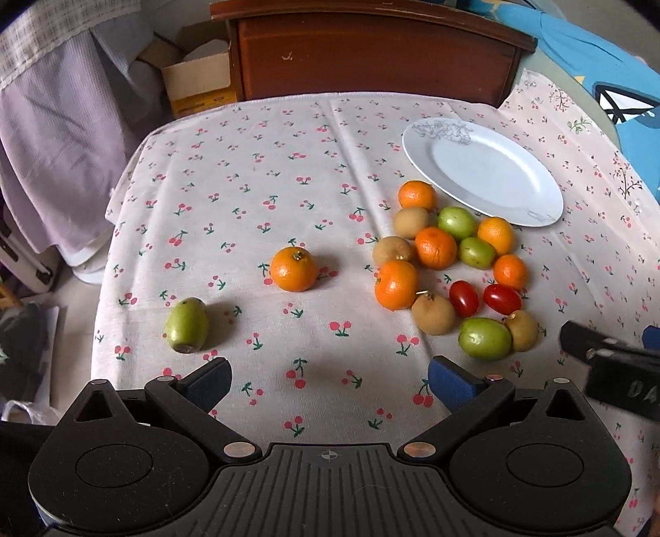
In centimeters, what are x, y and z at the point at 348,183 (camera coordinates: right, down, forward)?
(1.7, -9.6, 27.9)

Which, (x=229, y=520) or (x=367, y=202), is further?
(x=367, y=202)

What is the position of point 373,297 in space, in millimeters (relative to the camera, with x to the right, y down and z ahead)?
(29, 8, 210)

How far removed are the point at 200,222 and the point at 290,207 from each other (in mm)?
79

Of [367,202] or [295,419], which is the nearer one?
[295,419]

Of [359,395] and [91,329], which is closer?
[359,395]

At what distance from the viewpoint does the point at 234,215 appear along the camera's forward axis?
25.2 cm

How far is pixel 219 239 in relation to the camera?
0.23 metres

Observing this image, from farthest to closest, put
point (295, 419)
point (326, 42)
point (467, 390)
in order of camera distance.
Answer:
point (326, 42) > point (295, 419) > point (467, 390)

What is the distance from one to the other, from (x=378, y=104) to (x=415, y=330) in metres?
0.34

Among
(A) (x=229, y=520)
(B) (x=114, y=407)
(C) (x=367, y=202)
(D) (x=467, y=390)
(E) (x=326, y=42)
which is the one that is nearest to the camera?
(A) (x=229, y=520)

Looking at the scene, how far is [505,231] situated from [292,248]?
0.549 ft

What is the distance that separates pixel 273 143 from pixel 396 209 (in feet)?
0.54

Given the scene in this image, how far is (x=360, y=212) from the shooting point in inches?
10.09

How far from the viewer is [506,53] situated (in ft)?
1.09

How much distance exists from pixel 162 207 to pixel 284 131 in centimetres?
17.2

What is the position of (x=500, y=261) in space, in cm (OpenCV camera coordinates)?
(12.8, -1.8, 20.6)

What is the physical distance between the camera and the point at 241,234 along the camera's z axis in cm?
23.8

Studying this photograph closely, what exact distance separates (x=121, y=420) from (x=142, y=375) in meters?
0.13

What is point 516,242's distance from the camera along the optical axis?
24.6 cm

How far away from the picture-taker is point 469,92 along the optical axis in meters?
0.40

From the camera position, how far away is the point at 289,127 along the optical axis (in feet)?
1.10

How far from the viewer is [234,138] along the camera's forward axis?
0.33m
